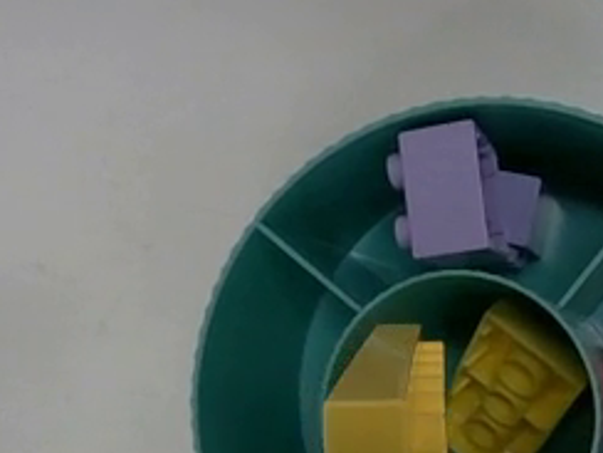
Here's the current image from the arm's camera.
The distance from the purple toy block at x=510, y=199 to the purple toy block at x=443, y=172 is 31 mm.
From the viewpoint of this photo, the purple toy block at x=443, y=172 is 237 mm away.
